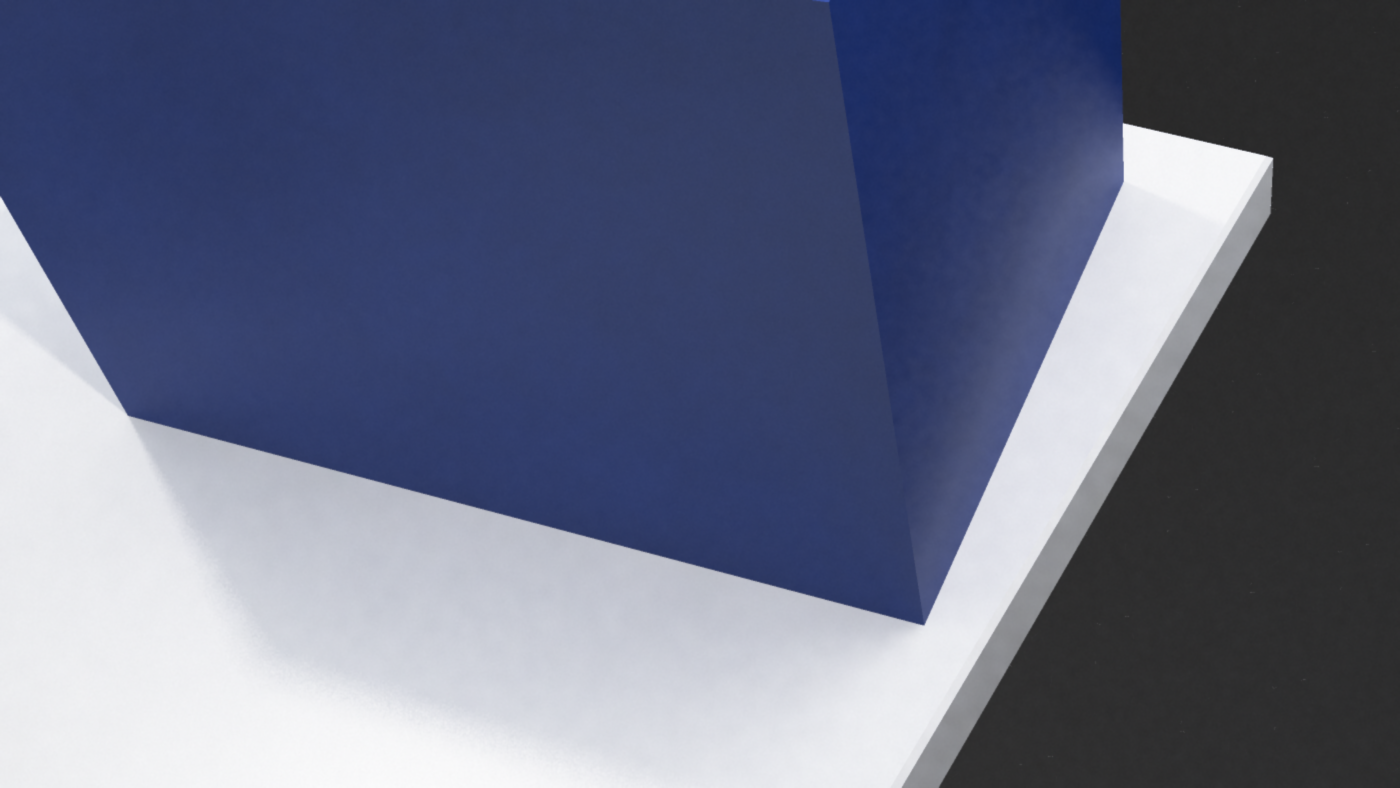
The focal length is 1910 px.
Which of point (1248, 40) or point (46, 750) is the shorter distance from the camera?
point (46, 750)
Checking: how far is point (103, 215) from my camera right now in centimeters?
~58.4 centimetres
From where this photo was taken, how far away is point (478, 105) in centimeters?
~47.0 centimetres
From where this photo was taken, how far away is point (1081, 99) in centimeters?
~59.5 centimetres
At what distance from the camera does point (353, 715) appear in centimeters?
~56.9 centimetres
